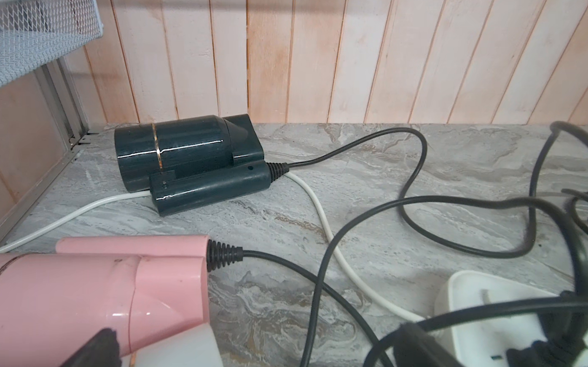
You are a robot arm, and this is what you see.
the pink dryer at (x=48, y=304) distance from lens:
14cm
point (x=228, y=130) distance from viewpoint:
30cm
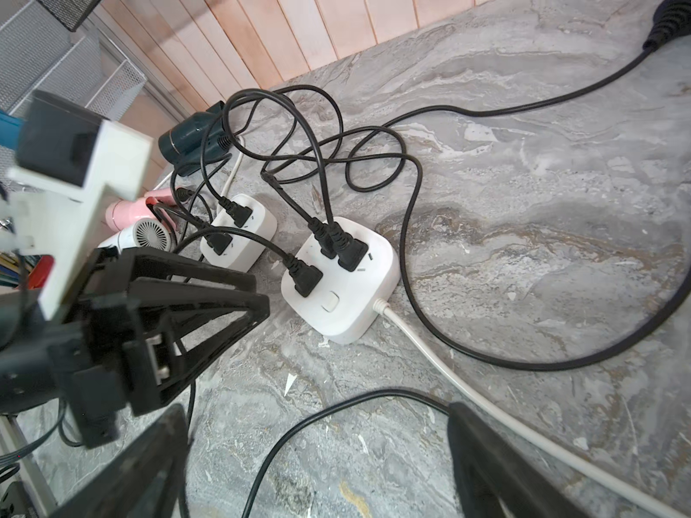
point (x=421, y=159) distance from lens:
32cm
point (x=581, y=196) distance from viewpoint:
24cm
